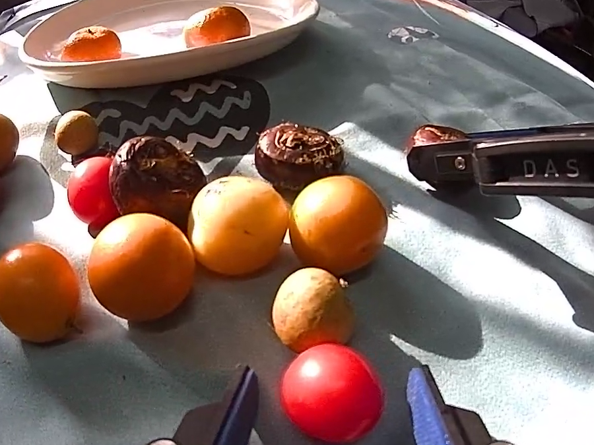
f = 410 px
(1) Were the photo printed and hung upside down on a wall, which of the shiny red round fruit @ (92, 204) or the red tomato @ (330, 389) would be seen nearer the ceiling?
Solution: the red tomato
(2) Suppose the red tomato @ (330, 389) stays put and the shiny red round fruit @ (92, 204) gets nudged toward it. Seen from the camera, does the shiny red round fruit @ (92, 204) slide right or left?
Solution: right
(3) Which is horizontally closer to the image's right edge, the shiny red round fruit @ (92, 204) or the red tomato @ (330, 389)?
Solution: the red tomato
